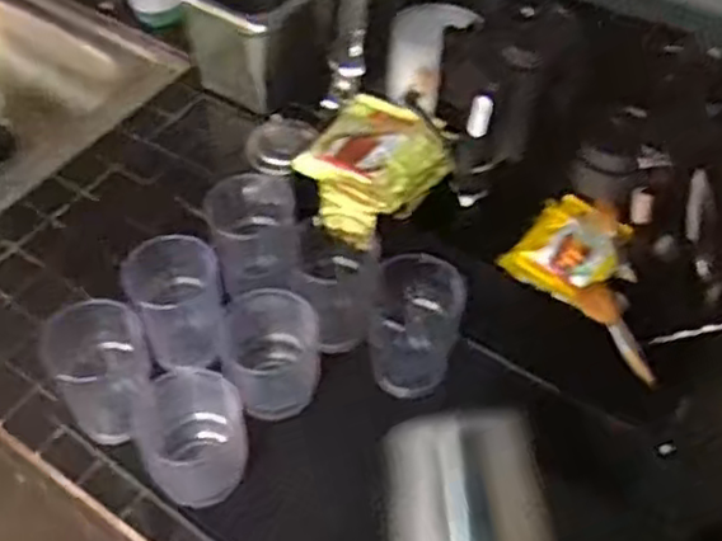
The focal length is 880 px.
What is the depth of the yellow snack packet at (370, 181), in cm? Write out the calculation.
Edge pixels: (420, 117), (318, 224)
Physical span ≈ 13.9 cm
Span in pixels = √((420 − 318)² + (224 − 117)²) = 148 px
Depth = focal length × physical span / span in pixels = 880 × 13.9 / 148 = 82.6 cm
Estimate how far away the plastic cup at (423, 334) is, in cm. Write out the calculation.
Edge pixels: (429, 254), (397, 397)
Physical span ≈ 12.7 cm
Span in pixels = √((429 − 397)² + (397 − 254)²) = 147 px
Depth = focal length × physical span / span in pixels = 880 × 12.7 / 147 = 76.0 cm
